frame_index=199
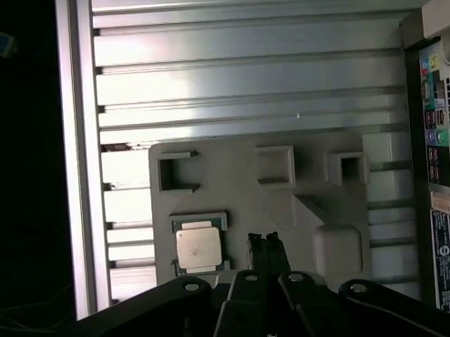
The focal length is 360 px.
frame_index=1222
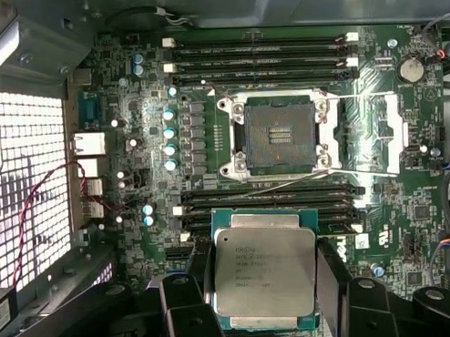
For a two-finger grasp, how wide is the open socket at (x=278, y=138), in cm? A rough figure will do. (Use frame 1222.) 9
